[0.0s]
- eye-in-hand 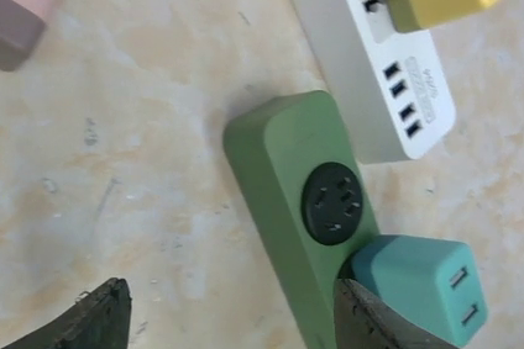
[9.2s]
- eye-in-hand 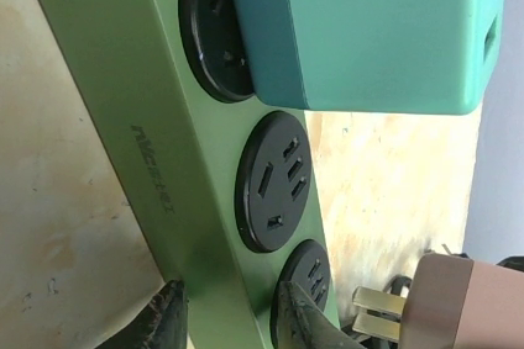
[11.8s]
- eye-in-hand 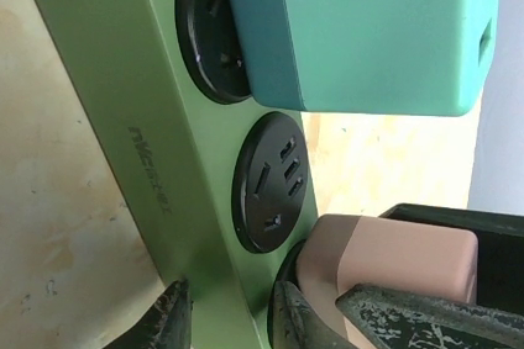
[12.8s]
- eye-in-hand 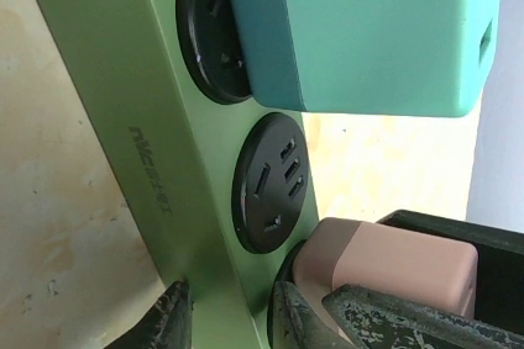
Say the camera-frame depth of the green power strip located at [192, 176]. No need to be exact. about 12 centimeters
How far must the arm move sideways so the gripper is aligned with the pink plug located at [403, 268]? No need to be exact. right by 5 centimeters
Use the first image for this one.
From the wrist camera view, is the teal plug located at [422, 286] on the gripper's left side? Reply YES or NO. NO
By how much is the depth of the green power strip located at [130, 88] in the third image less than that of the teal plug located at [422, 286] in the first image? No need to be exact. 10 centimeters
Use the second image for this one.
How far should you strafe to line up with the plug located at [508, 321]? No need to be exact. right by 7 centimeters
